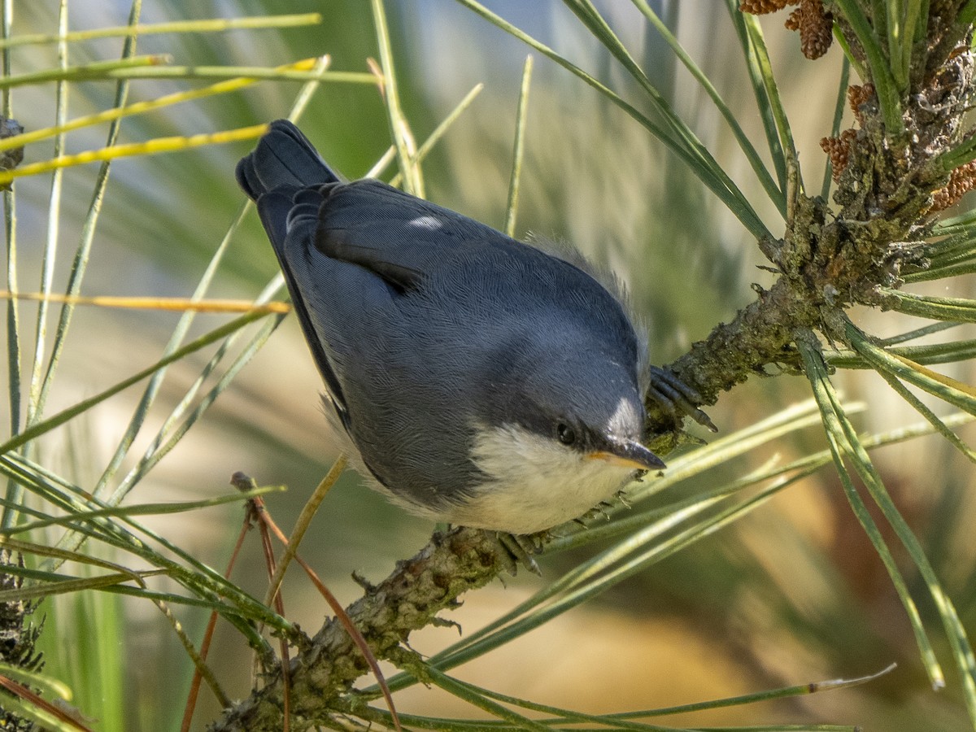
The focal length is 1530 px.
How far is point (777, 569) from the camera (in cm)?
25.0
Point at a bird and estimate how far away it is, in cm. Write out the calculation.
Pixel: (458, 350)
Edge pixels: (239, 163), (621, 487)
Size in pixels = sqrt((621 - 239)^2 + (487 - 163)^2) = 501 px
Physical size: about 8.6 cm
Distance = focal length * physical size / size in pixels = 1530 * 8.6 / 501 = 26.3 cm
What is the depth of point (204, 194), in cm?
27.7
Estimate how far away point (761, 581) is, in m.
0.247
